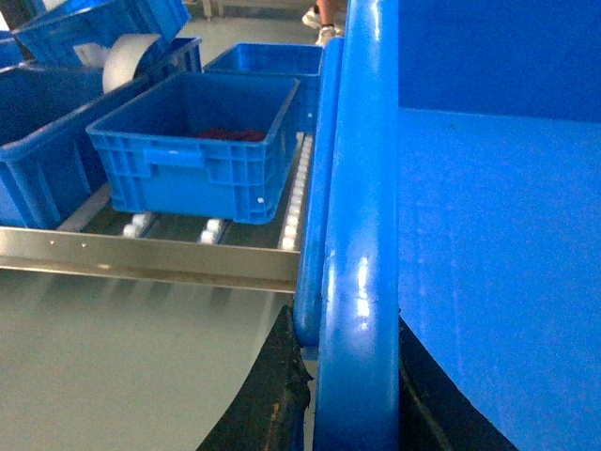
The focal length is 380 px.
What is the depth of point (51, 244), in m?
0.66
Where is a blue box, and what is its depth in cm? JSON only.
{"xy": [78, 23], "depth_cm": 95.2}
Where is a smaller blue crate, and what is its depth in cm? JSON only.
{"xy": [163, 169], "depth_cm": 65.9}
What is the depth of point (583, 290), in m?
0.25
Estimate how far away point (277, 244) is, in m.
0.72
